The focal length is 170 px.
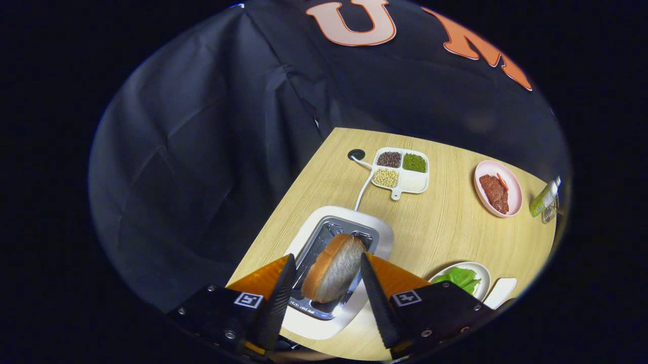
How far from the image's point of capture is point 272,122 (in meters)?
0.74

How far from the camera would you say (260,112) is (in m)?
0.70

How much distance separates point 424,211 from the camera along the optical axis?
1.173 feet

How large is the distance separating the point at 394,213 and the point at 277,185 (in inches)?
28.95

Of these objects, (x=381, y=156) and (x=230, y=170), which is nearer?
(x=381, y=156)

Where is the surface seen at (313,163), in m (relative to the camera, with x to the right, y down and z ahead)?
(-0.054, -0.100, 0.569)

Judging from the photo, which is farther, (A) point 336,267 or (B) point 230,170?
(B) point 230,170

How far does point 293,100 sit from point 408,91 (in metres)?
0.56

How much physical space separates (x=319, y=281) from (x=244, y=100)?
857 millimetres

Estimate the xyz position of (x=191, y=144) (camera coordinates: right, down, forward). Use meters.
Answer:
(-0.548, -0.201, 0.473)

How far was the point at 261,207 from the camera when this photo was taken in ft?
2.89

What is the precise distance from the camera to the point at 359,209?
16.26 inches

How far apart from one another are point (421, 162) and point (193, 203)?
0.86 m

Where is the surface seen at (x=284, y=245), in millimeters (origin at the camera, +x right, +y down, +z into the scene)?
(-113, 166, 389)

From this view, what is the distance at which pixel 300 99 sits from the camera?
74.2 centimetres

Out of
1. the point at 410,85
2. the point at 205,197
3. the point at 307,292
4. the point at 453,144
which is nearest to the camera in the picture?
the point at 307,292

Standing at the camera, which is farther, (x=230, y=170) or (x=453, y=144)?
(x=230, y=170)

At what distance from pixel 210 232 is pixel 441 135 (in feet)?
3.64

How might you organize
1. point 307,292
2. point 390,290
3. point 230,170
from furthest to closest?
point 230,170, point 307,292, point 390,290

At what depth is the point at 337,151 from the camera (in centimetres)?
57.5

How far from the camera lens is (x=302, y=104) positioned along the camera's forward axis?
2.517 ft

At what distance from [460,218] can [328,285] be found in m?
0.38

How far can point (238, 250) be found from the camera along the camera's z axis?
2.416 feet
